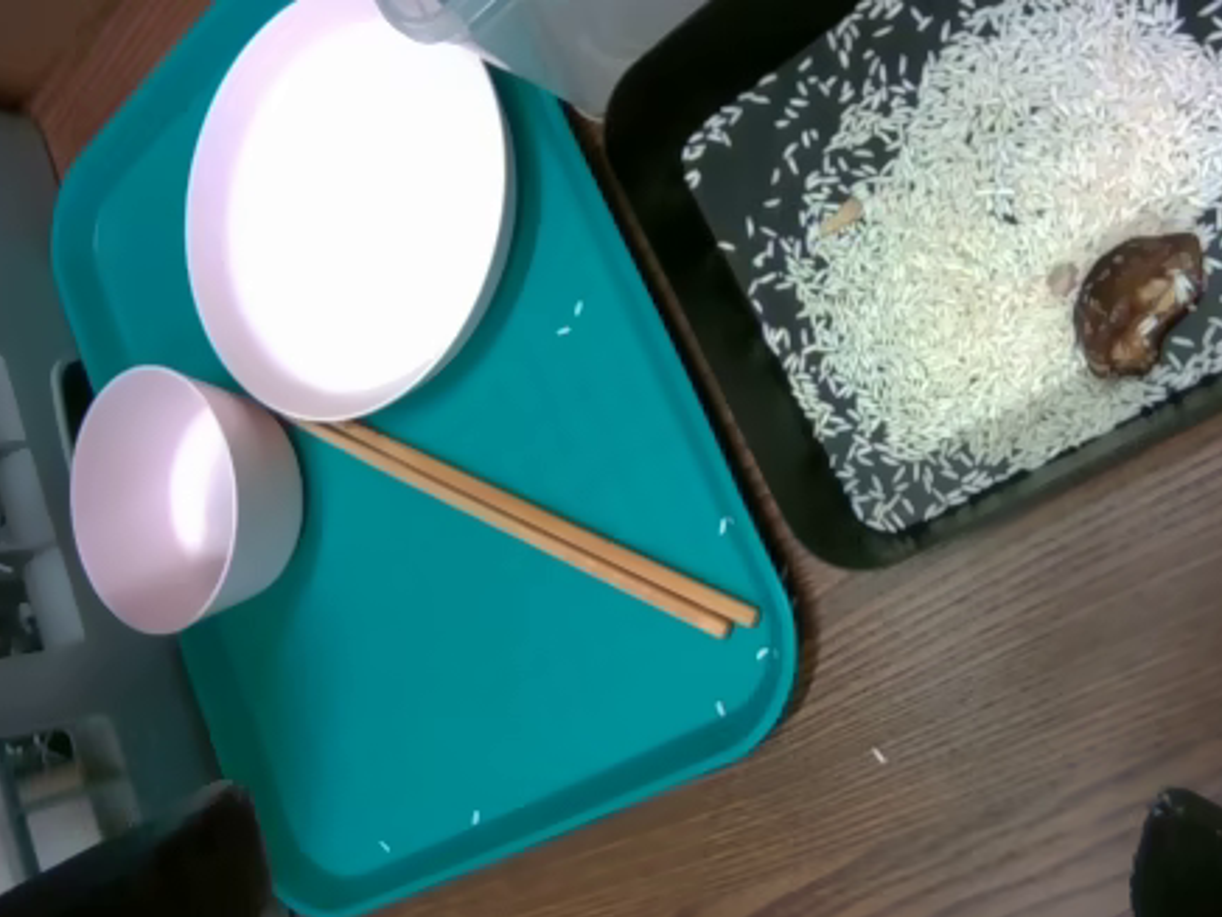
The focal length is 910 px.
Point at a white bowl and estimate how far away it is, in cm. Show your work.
Pixel: (183, 489)
Edge pixels: (186, 379), (186, 626)
Apparent size = 626 − 379 = 247 px
Real size ≈ 11.2 cm
Distance = focal length × real size / apparent size = 910 × 11.2 / 247 = 41.3 cm
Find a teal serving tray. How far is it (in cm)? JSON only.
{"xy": [458, 699], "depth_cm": 39.1}
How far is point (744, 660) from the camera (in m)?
0.333
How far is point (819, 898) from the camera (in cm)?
32.7
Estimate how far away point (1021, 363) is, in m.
0.288
